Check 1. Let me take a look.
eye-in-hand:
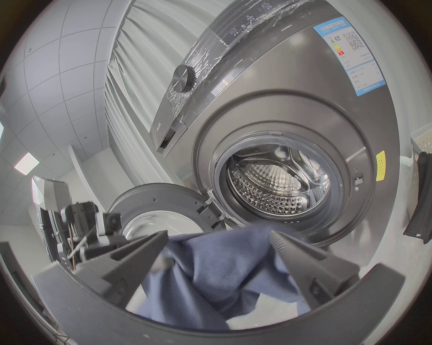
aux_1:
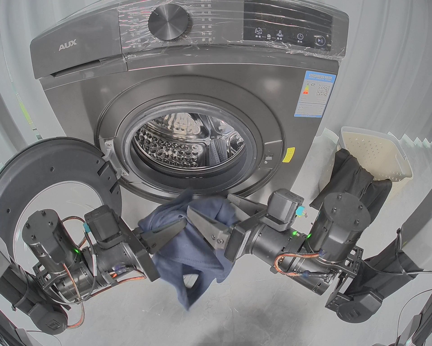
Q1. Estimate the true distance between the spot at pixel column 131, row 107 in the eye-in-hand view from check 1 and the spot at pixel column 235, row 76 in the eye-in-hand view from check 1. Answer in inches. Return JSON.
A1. {"estimate_in": 66.0}

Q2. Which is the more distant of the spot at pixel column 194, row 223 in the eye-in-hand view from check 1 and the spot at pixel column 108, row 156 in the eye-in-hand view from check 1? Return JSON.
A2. {"estimate": "spot at pixel column 108, row 156 in the eye-in-hand view from check 1"}

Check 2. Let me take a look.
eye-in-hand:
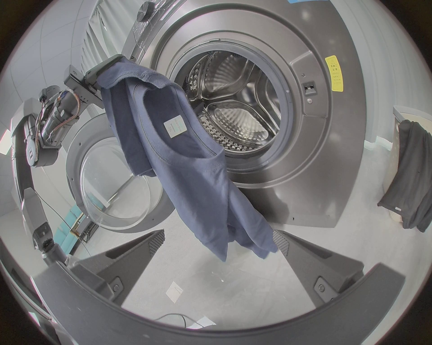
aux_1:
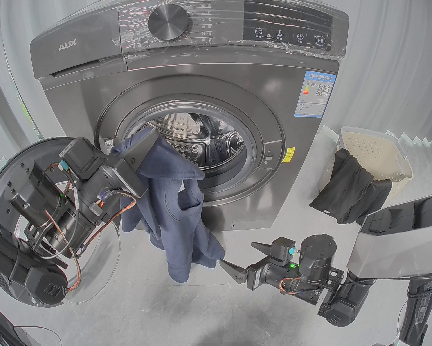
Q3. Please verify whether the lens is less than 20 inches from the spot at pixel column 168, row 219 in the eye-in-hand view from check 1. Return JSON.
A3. {"estimate": true}

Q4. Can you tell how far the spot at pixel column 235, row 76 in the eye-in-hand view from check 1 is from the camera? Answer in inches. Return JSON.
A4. {"estimate_in": 6.0}

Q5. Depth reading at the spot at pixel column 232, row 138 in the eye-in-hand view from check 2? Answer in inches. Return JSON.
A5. {"estimate_in": 23.2}

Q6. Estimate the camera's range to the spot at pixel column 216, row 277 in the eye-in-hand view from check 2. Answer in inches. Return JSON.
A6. {"estimate_in": 14.5}

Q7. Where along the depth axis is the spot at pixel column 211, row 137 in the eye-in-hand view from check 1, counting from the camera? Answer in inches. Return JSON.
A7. {"estimate_in": 10.4}

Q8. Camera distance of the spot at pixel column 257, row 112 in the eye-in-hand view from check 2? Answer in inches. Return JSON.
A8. {"estimate_in": 17.8}

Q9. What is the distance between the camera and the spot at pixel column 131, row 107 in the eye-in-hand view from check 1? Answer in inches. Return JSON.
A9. {"estimate_in": 46.6}

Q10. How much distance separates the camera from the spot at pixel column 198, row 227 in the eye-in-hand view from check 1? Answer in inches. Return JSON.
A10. {"estimate_in": 14.2}

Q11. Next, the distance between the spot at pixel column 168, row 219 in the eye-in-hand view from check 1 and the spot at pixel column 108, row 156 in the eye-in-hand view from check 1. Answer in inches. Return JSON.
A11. {"estimate_in": 176.1}

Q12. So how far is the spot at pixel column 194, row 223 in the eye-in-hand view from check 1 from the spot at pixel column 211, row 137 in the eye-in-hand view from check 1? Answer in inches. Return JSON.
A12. {"estimate_in": 10.7}

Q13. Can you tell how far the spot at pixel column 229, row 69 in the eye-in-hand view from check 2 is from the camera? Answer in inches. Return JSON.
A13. {"estimate_in": 15.0}

